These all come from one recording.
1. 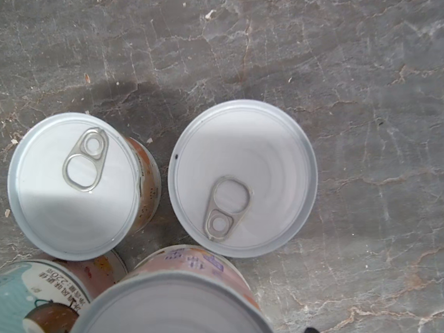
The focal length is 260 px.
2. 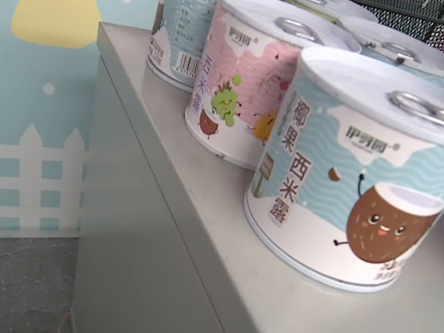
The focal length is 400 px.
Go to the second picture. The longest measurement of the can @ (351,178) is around 9 cm.
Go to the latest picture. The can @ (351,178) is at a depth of 14 cm.
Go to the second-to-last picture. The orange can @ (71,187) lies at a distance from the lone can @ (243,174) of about 9 cm.
